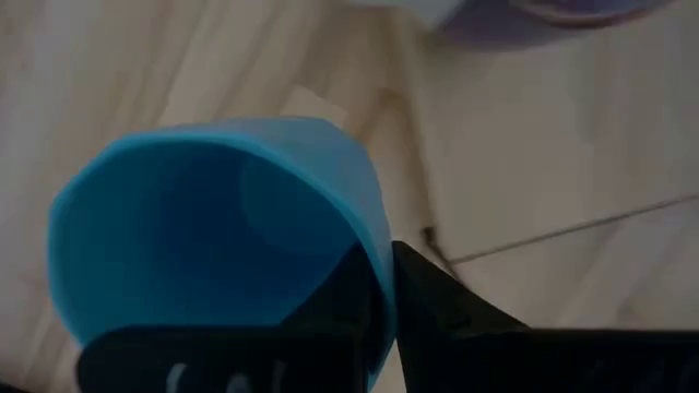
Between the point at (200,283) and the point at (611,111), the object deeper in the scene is the point at (611,111).
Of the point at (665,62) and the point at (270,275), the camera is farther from the point at (665,62).
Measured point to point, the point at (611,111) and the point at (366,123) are 14.6 cm apart.
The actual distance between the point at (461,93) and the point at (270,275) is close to 13.9 cm.
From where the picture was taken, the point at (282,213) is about 16.6 cm away.
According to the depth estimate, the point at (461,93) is 19.4 cm from the camera.
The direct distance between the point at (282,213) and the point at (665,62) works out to 23.4 cm.
